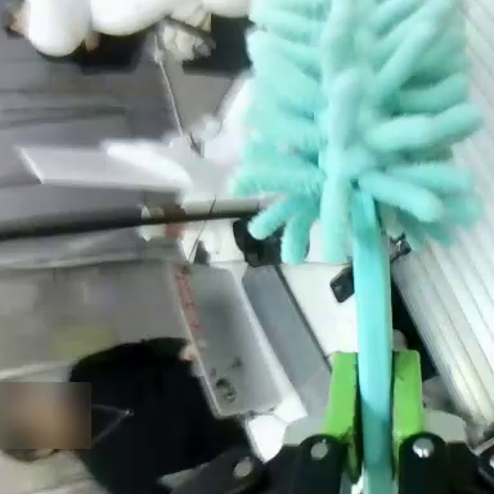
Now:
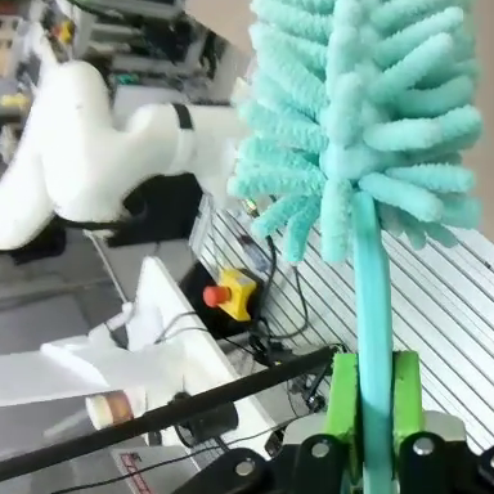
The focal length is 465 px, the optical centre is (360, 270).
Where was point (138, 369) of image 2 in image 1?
[223, 178]
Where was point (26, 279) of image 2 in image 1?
[80, 94]
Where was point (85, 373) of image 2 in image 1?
[166, 171]
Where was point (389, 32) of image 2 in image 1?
moved
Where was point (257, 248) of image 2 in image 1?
hidden
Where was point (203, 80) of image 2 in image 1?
out of view
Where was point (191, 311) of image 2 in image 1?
hidden
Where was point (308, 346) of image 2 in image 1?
hidden
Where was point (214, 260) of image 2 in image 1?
hidden
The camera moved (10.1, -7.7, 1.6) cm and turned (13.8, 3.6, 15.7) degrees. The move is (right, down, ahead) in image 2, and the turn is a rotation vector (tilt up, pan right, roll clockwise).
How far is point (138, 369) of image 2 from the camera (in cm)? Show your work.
Match in image 1: (223, 178)
Lens distortion: too large to triangulate
Depth by eye: about 76.6 cm
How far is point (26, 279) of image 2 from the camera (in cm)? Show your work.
Match in image 1: (80, 94)
Lens distortion: too large to triangulate
Depth by eye: about 333.5 cm
